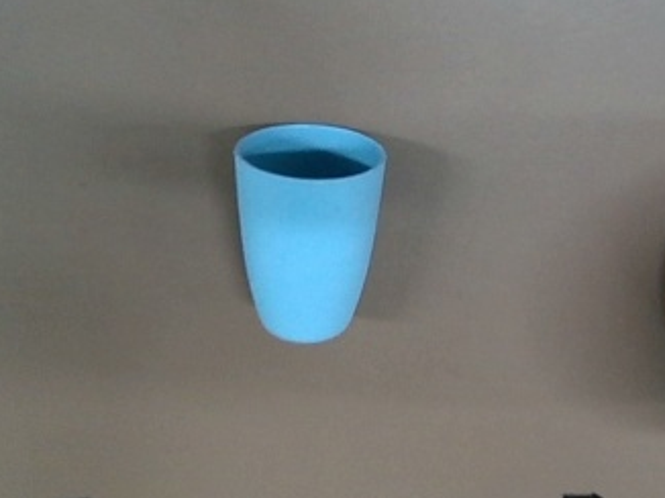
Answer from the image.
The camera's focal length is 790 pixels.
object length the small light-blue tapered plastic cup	5 in
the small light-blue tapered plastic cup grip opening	3 in
